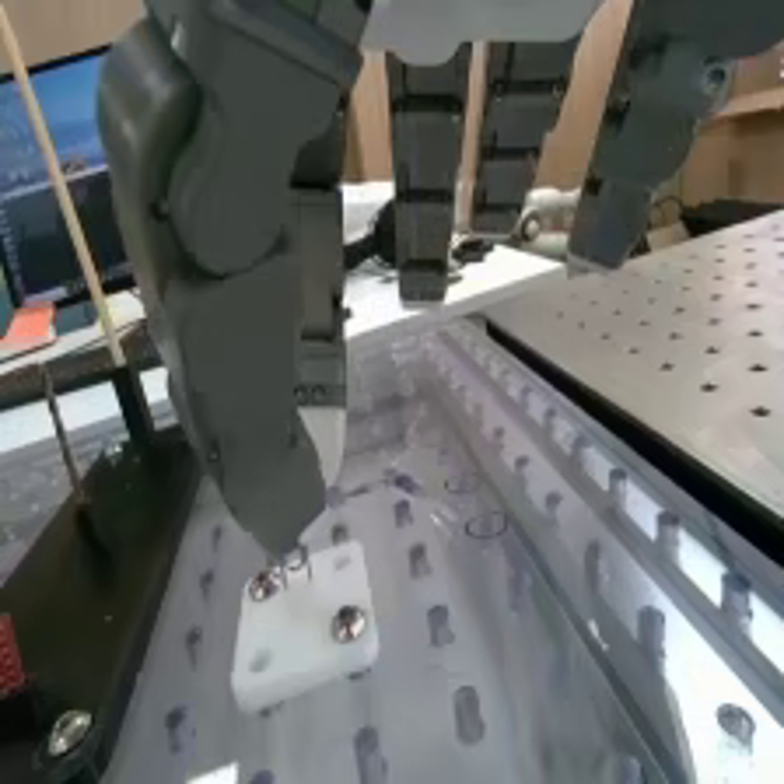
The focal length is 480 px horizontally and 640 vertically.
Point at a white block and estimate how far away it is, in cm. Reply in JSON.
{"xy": [306, 663], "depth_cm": 12.7}
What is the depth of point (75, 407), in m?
0.667
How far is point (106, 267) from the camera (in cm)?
91.6
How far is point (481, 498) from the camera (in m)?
0.182
